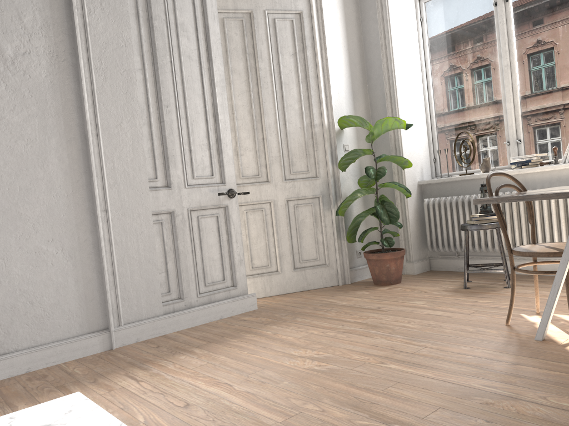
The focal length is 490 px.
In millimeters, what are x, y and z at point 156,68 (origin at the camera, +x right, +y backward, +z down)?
(-956, -3695, -1117)

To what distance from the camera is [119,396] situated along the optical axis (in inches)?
95.6

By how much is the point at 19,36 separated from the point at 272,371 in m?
2.56

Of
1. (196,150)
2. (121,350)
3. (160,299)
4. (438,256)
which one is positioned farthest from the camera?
(438,256)

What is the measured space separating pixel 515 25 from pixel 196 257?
3.53 m

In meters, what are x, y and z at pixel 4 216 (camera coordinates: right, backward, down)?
(-1.70, -2.98, -0.01)

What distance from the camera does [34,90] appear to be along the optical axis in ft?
10.2

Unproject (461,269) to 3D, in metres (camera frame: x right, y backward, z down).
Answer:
(1.75, -4.88, 0.52)

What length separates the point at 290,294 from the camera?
4.64m

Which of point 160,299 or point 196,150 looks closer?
point 160,299

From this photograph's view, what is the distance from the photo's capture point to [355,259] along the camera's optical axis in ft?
16.3

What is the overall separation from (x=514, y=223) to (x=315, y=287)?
6.12 feet

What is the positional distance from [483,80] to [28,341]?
4.44 meters

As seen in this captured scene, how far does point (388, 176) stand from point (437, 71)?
47.4 inches

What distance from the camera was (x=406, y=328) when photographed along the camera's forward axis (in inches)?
122

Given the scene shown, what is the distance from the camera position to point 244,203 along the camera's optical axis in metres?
4.55

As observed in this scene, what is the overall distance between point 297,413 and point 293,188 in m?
2.88

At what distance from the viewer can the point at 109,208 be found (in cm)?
338

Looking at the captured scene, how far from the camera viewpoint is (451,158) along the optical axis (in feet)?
16.8

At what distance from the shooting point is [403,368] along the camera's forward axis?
241 cm

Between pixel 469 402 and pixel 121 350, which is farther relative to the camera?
pixel 121 350

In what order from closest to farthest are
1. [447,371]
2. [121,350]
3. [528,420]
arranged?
[528,420] < [447,371] < [121,350]

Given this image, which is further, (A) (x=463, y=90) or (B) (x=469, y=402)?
(A) (x=463, y=90)
